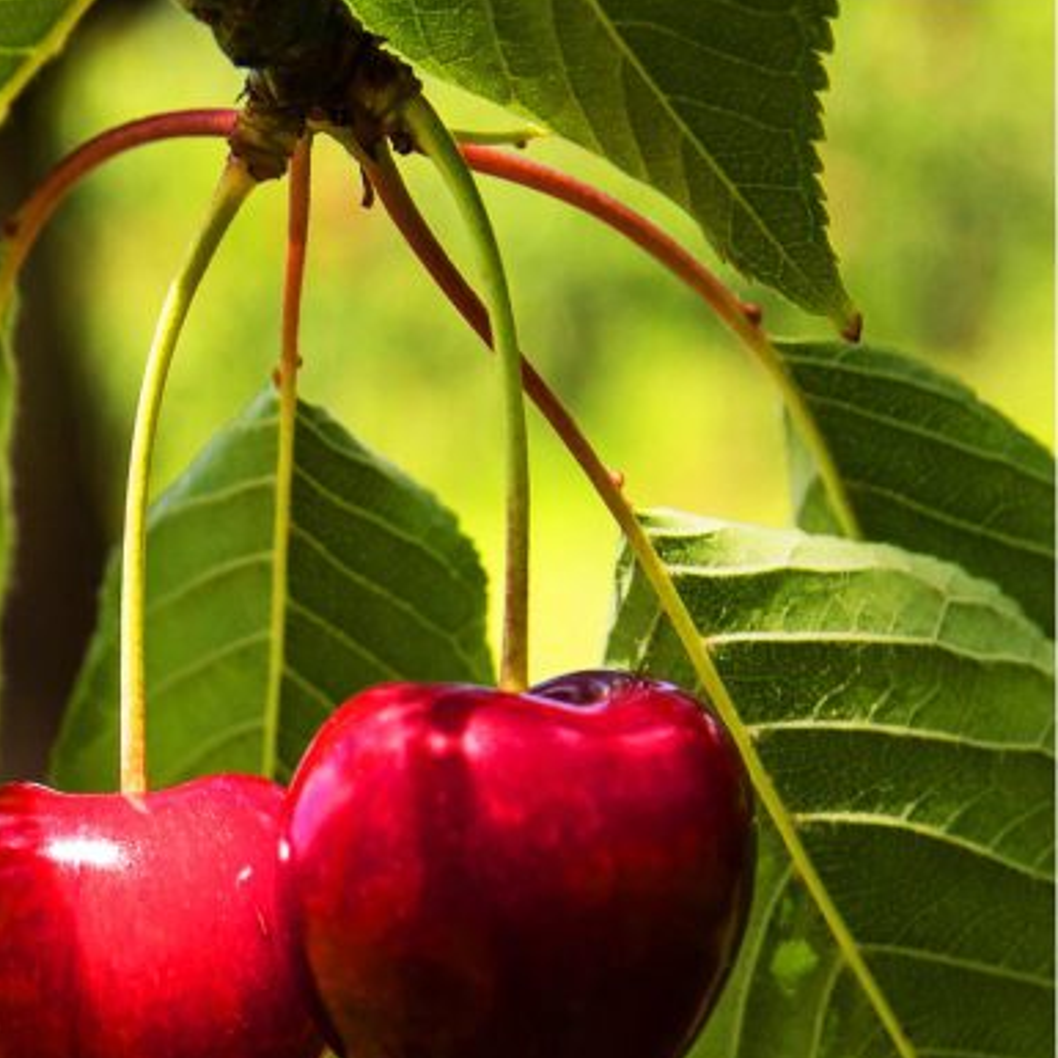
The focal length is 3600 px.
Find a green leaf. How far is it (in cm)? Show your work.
Pixel: (265, 619)
Opposite edges: (56, 768), (430, 498)
Span in the image = sqrt((430 - 56)^2 + (768 - 498)^2) = 461 px
Real span: about 3.2 cm
Distance from the camera = focal length * real span / span in the image = 3600 * 3.2 / 461 = 25.0 cm
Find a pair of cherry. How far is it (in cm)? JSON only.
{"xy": [339, 935], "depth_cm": 18.1}
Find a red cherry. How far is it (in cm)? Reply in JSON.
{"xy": [518, 897], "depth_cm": 17.8}
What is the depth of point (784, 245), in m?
0.18
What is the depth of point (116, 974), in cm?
18.8
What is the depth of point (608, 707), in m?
0.18
